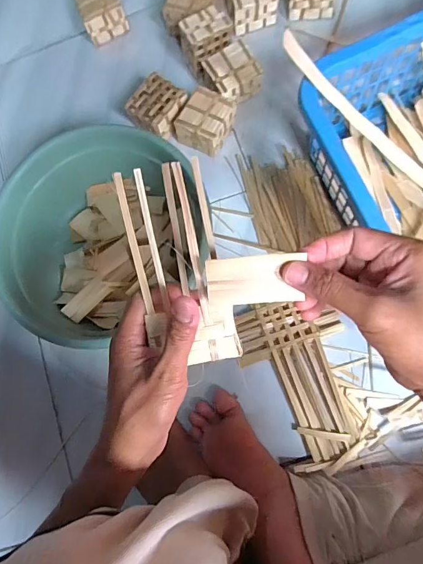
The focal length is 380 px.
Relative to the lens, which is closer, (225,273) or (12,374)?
(225,273)

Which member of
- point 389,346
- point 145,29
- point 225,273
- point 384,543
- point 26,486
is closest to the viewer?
point 389,346

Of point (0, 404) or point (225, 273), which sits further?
point (0, 404)

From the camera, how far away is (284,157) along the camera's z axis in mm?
606

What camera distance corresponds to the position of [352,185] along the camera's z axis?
0.450 metres

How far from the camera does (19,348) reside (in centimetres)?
58.7

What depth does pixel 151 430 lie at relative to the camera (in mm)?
273

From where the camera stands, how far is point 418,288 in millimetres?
246

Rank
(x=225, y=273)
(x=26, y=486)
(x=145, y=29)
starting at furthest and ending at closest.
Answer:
(x=145, y=29), (x=26, y=486), (x=225, y=273)

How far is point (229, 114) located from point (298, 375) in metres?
0.393

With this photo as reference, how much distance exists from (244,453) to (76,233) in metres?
0.411

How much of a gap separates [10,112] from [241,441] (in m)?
0.656

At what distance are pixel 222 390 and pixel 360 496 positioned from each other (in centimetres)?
21.5

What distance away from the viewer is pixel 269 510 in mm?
457

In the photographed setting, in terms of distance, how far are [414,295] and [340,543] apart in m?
0.357

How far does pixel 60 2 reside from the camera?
2.302 feet

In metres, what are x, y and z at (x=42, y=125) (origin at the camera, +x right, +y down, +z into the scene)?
(-0.290, -0.267, 0.650)

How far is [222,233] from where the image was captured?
59.6 centimetres

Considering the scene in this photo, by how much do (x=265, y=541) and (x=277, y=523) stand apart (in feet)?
0.082

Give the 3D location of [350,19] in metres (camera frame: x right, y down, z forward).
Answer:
(0.227, -0.431, 0.657)

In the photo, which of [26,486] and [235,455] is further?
[26,486]

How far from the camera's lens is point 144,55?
0.670m

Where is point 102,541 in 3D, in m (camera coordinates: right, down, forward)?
(-0.051, 0.121, 0.172)
